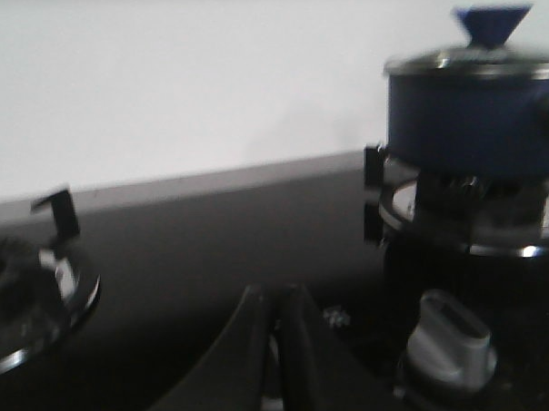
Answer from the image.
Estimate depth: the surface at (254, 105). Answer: The surface at (254, 105) sits 0.58 meters from the camera.
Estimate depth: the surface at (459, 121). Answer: The surface at (459, 121) sits 0.33 meters from the camera.
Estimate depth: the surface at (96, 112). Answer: The surface at (96, 112) sits 0.53 meters from the camera.
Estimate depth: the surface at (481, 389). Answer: The surface at (481, 389) sits 0.23 meters from the camera.
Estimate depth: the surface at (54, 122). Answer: The surface at (54, 122) sits 0.51 meters from the camera.
